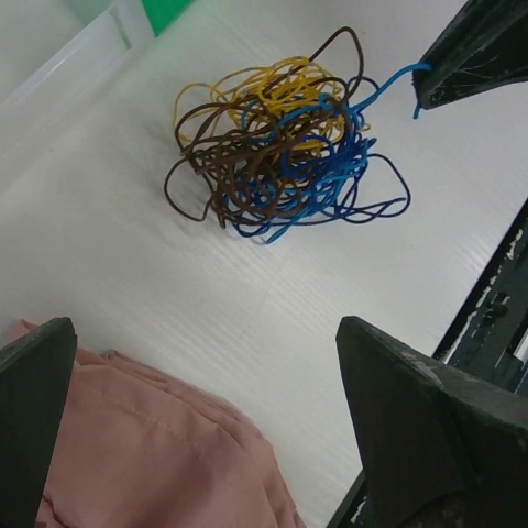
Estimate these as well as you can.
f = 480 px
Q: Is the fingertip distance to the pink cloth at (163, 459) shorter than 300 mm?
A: Yep.
